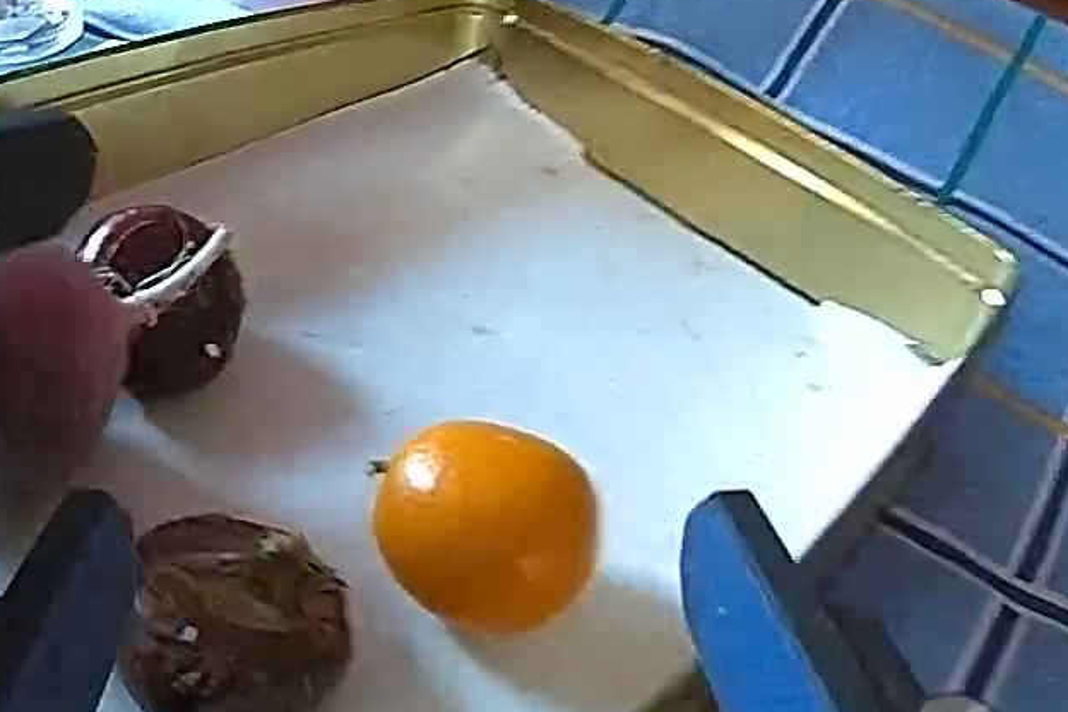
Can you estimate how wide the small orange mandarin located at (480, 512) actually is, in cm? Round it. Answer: Around 4 cm
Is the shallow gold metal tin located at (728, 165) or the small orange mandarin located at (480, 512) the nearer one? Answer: The small orange mandarin
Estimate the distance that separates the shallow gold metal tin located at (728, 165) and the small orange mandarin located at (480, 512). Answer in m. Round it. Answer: Around 0.16 m
